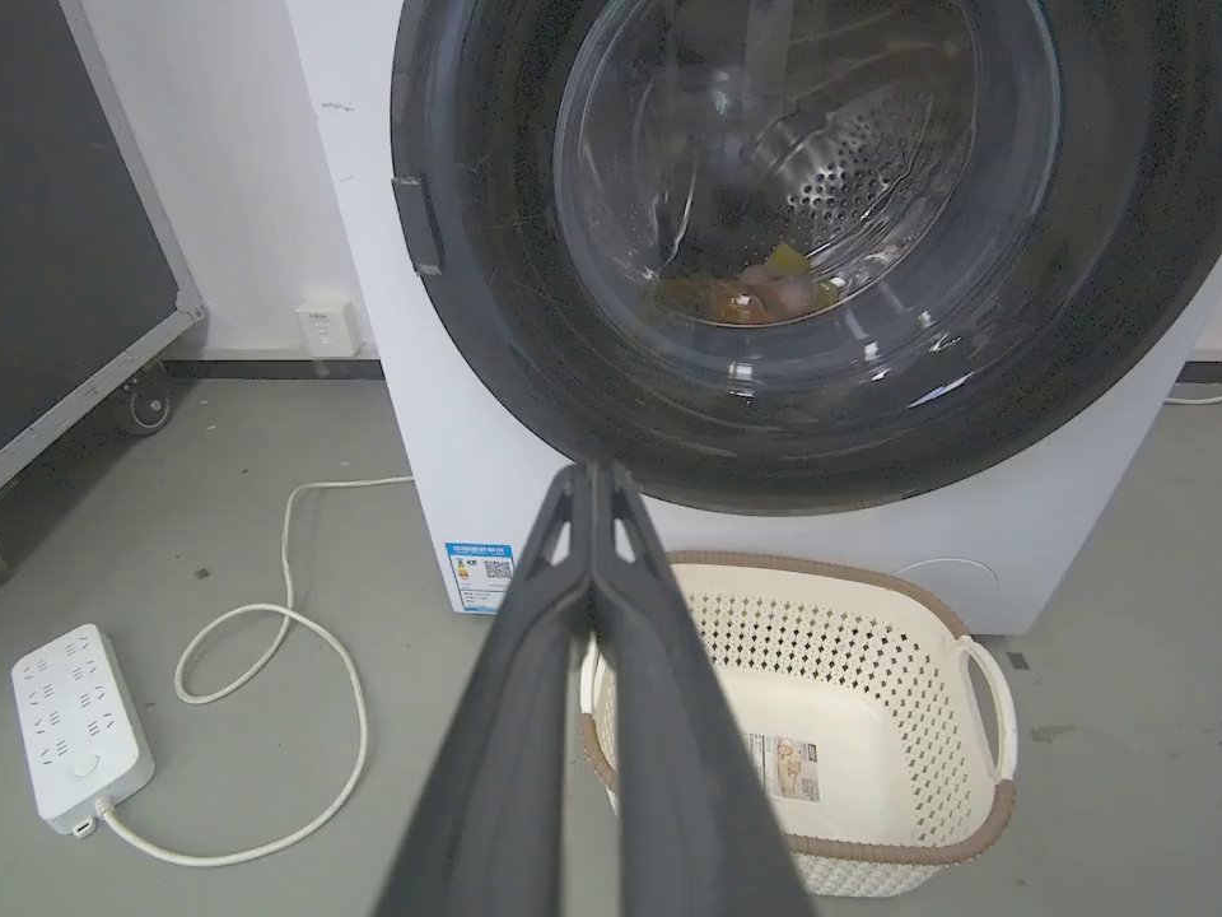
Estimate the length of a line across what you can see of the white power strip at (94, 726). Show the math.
Actual size ~ 11.3 cm
Endpoints: (25, 752), (135, 712)
Apparent size = sqrt((135 - 25)**2 + (752 - 712)**2) = 117 px
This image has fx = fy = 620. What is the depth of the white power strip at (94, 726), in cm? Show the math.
Depth = focal length * actual size / apparent size = 620 * 11.3 / 117 = 59.9 cm
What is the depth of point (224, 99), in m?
0.921
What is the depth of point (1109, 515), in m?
0.799
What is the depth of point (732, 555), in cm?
58.6
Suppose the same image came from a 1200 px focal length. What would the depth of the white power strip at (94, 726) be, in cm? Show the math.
Depth = focal length * actual size / apparent size = 1200 * 11.3 / 117 = 115.9 cm
